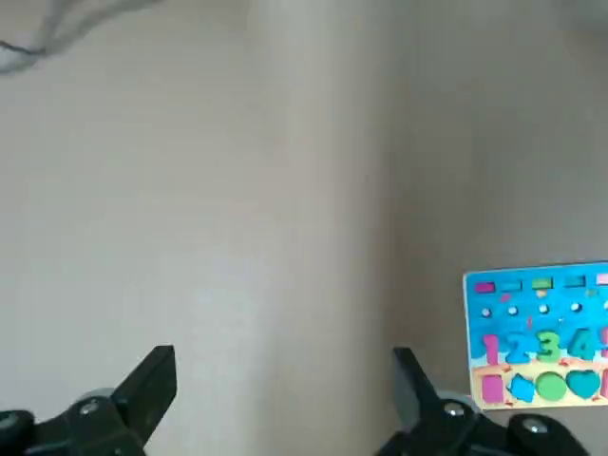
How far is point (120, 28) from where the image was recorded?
1.652 ft

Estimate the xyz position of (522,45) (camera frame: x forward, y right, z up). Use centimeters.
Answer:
(45.8, 27.2, 23.7)

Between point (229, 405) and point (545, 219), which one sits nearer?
point (545, 219)

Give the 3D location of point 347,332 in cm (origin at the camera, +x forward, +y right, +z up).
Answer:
(48.6, 5.5, -13.0)

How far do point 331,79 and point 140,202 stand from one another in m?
0.31

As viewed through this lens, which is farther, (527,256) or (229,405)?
(229,405)

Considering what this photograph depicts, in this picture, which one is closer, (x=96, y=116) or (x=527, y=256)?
(x=527, y=256)

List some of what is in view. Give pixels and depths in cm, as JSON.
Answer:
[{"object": "board", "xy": [537, 337], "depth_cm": 46.2}]

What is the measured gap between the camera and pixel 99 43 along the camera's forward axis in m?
0.51

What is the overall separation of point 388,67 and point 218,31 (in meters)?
0.23

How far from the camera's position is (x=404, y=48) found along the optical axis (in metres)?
0.47

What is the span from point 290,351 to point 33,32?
1.870ft

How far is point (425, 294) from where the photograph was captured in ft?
1.56

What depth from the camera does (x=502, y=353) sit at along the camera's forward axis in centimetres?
46.6

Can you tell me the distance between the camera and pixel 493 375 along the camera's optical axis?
46.8cm

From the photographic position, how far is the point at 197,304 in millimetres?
503

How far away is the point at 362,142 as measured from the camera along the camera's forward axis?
18.87 inches

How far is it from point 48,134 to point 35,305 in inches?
9.66
